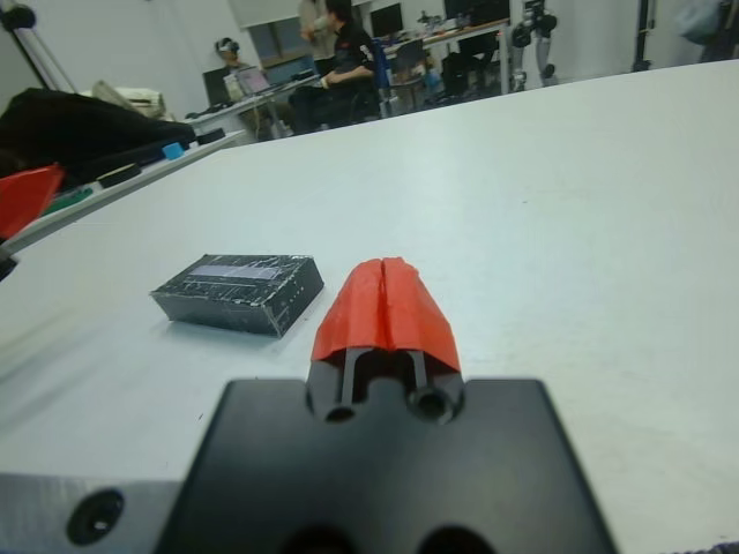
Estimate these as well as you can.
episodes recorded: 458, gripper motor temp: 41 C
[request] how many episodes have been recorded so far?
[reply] 458 episodes
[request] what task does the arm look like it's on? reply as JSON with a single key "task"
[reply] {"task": "probably picking up or moving the small dark box on the table"}
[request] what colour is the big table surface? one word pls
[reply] White
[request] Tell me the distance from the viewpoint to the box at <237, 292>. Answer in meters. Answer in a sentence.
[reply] The box at <237, 292> has a depth from the camera of 0.23 m.
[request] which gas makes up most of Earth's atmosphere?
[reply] nitrogen
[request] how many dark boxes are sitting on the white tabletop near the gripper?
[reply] just one
